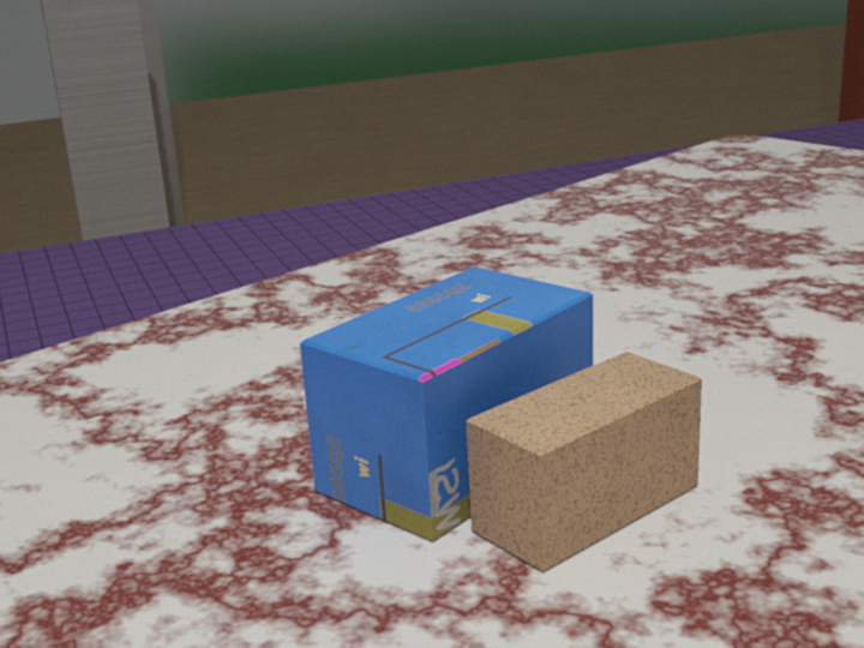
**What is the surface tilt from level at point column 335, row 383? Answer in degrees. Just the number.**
90

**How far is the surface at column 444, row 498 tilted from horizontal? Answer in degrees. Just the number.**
90

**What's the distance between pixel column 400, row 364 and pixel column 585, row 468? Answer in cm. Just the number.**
4.5

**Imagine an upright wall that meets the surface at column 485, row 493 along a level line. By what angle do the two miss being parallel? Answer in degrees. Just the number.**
0

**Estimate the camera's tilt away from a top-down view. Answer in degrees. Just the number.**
69

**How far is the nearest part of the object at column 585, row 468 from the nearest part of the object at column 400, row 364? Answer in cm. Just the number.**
0.4

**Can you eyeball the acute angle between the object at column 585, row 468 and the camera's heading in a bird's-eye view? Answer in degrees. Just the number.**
52

